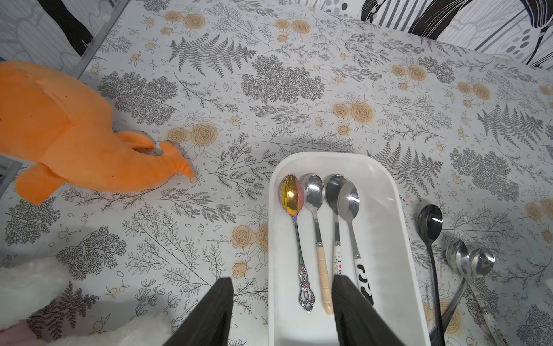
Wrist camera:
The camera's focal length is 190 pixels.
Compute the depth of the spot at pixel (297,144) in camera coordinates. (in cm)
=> 32.5cm
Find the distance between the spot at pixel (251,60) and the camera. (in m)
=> 0.367m
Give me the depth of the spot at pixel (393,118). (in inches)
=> 14.4in
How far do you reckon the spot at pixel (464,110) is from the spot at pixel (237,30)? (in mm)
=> 480mm
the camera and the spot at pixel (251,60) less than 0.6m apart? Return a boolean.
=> true
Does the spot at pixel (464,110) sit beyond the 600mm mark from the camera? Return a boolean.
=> false
